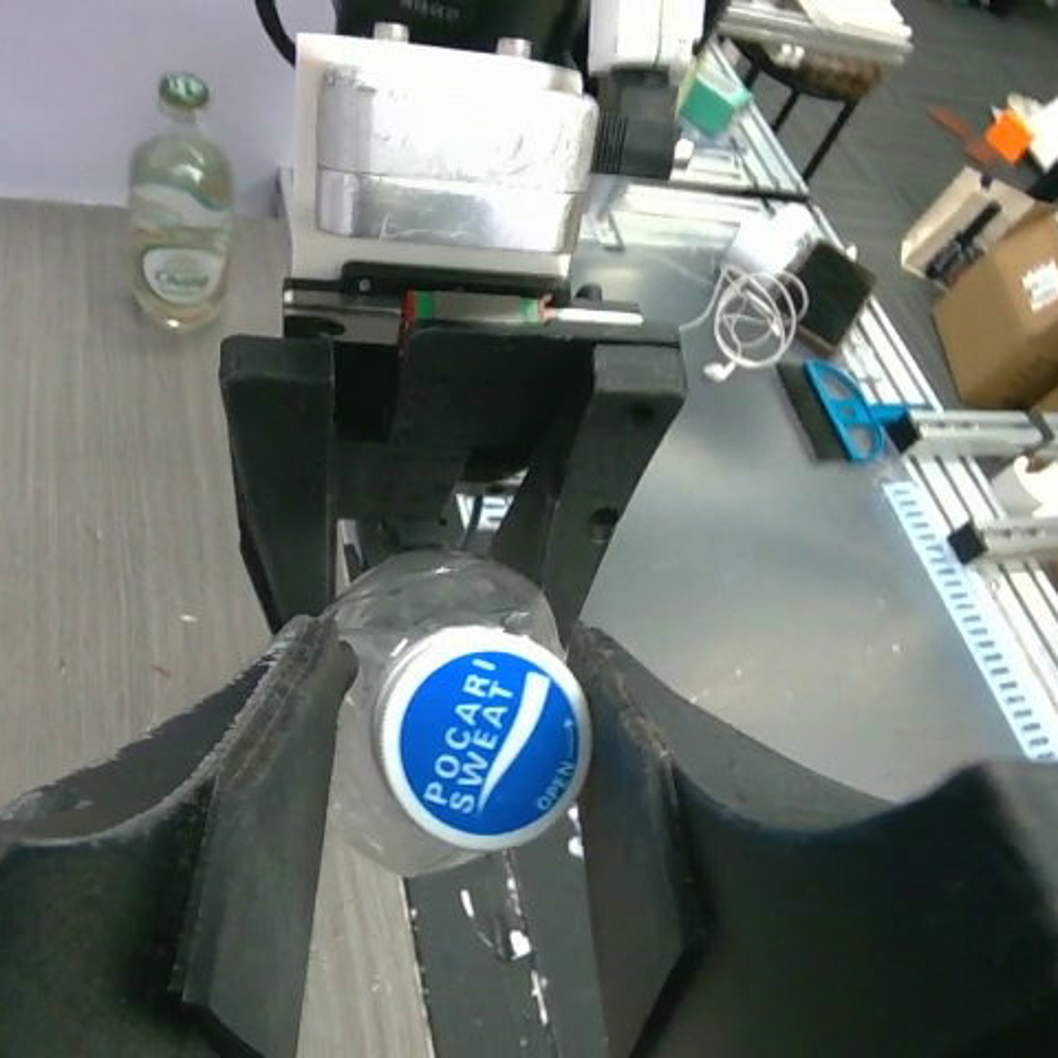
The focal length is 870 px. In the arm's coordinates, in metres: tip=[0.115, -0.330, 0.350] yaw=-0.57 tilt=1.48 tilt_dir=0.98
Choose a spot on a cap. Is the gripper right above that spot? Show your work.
Cap: pixel (483, 717)
Going straight down, the gripper lands at: (283, 950)
Offset right in the image ≈ -0.002 m
Offset up in the image ≈ -0.024 m (measured in the arm's xy plane; from this camera angle, the point appears above the landing spot)
Image right, in the arm's axes = (cos(yaw), sin(yaw)) = (cos(-0.57), sin(-0.57)) = (0.842, -0.540)
Image up, in the arm's axes = (-sin(yaw), cos(yaw)) = (0.540, 0.842)
Move = offset right × image right + offset up × image up = -0.002 × (0.842, -0.540) + (-0.024) × (0.540, 0.842) = (-0.015, -0.019) m
Goal = tip + move = (0.115, -0.330) + (-0.015, -0.019) = (0.100, -0.349) m
Distance to move = √((-0.015)² + (-0.019)²) = 0.024 m
Lined up (within 0.02 m)? 0.024 ≥ 0.02, so no
